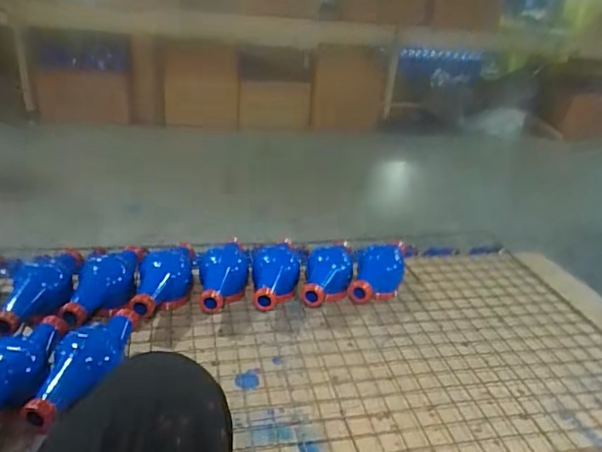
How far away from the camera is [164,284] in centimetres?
93.3

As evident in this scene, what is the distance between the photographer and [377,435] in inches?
28.05

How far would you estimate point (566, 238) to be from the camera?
1.779 meters

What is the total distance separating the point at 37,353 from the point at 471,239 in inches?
41.15

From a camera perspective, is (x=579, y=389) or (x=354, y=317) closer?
(x=579, y=389)

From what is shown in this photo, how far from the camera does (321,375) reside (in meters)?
0.811

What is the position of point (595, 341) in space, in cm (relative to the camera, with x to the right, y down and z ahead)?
(52.7, 20.6, 91.4)

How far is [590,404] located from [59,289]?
2.936ft

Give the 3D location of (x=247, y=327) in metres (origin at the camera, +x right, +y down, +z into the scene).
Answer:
(-0.095, 0.181, 0.912)

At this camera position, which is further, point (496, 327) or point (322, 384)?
point (496, 327)

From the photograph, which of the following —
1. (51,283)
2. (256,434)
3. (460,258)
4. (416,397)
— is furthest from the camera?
(460,258)

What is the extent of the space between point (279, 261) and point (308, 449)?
36.5 cm

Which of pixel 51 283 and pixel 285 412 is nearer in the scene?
pixel 285 412

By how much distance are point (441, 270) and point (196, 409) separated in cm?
78.5

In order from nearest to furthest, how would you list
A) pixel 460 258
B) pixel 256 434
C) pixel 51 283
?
pixel 256 434 → pixel 51 283 → pixel 460 258

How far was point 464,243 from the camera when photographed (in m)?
1.343

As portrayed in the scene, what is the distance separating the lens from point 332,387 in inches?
31.07

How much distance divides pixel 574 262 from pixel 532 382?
1033 mm

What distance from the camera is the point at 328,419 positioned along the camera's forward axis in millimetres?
733

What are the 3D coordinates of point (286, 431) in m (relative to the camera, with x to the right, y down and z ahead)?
(-0.019, 0.284, 0.708)

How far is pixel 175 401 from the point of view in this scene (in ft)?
1.409

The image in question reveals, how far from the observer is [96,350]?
71.3 centimetres

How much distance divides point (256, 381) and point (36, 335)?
1.085 feet
